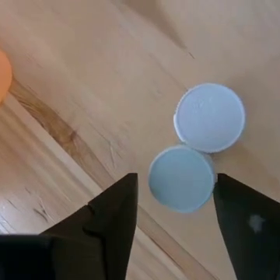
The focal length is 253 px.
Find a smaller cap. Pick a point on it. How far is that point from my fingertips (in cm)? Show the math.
Where the fingertips would meet: pixel (180, 186), depth ≈ 11.0 cm
Smaller cap: pixel (179, 178), depth ≈ 9.9 cm
Forward = object depth − fingertip depth = 9.9 − 11.0 = -1.1 cm
Right of the fingertips ≈ -0.1 cm
Down from the fingertips ≈ -0.5 cm
Total distance = √(forward² + right² + down²) = √((-1.1)² + (-0.1)² + (-0.5)²) = 1.2 cm
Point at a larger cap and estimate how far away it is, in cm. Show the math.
Pixel: (209, 117)
Opposite edges: (193, 148), (226, 87)
Apparent span = √((226 − 193)² + (148 − 87)²) = 69 px
True span ≈ 2.6 cm
Depth = focal length × true span ÷ apparent span = 253 × 2.6 ÷ 69 = 9.5 cm
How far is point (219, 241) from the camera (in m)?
0.170
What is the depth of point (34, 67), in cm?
18.1
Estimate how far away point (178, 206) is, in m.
0.099
